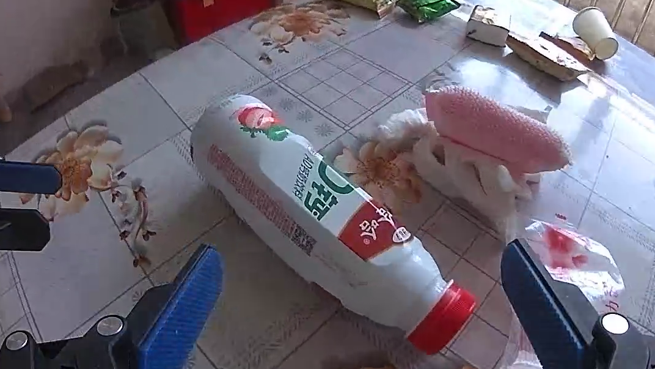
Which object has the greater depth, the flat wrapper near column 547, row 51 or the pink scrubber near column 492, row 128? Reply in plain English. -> The flat wrapper is the more distant one.
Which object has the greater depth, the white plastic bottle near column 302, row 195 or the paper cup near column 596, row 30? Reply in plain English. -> The paper cup is the more distant one.
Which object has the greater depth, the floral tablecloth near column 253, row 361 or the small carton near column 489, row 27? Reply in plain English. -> The small carton is the more distant one.
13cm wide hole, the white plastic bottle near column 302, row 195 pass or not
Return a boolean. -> true
